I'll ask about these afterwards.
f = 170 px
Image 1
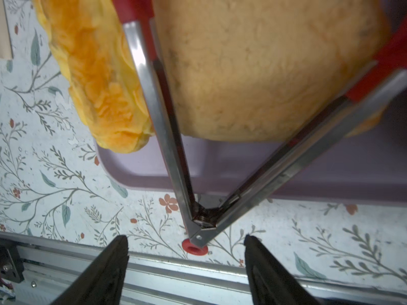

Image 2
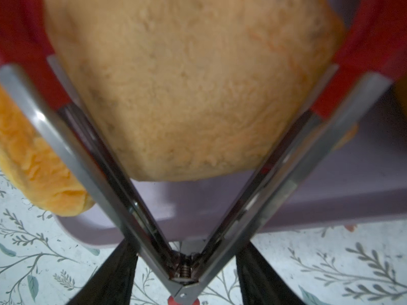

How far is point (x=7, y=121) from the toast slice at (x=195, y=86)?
around 9.0 cm
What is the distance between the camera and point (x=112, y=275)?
around 6.4 cm
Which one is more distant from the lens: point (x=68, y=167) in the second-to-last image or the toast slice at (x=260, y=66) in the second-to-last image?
point (x=68, y=167) in the second-to-last image
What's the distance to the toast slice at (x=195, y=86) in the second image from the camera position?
around 5.7 cm
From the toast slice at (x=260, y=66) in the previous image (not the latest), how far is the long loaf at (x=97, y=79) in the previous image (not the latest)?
around 8.7 cm
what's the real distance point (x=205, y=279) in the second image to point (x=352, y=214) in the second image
around 8.0 cm
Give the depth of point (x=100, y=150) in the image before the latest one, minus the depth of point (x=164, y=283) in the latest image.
5.8 cm
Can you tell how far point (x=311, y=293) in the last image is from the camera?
around 12.1 cm
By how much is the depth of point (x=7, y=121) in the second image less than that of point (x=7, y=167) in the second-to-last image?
13.8 cm
